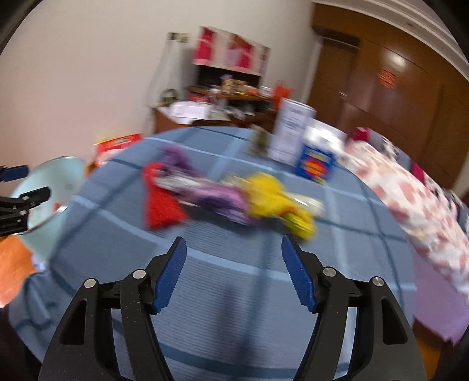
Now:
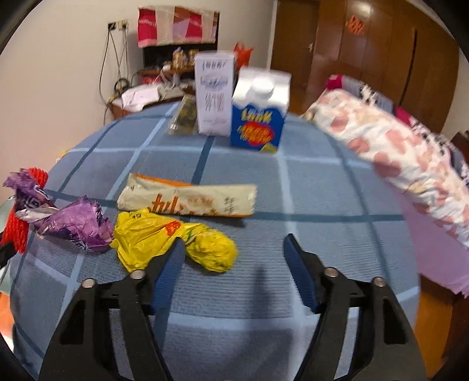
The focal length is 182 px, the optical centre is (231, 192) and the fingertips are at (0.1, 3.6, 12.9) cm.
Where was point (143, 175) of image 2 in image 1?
[238, 175]
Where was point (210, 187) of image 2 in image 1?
[292, 194]
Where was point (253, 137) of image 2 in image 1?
[312, 170]
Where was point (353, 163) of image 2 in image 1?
[375, 202]
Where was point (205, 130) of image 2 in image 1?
[277, 157]
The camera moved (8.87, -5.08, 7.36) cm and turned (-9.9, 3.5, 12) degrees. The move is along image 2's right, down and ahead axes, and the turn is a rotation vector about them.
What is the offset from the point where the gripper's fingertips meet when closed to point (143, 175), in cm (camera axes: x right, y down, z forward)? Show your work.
In image 1: (238, 175)
Lens distortion: too large to triangulate
Depth ≈ 20.0 cm
Right of the camera ≈ -10.6 cm
Down from the camera ≈ -2.1 cm
Offset = (right, down, depth) - fingertips = (-10.6, -2.1, 20.0) - (0.1, 3.6, 12.9) = (-10.7, -5.7, 7.1) cm
Between the fingers? no
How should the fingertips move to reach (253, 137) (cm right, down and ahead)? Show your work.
In image 1: (312, 170)
Lens distortion: too large to triangulate
Depth ≈ 25.0 cm
Right of the camera ≈ 3.1 cm
Down from the camera ≈ -7.8 cm
Offset = (right, down, depth) - fingertips = (3.1, -7.8, 25.0) - (0.1, 3.6, 12.9) = (3.0, -11.4, 12.1) cm
Between the fingers? no
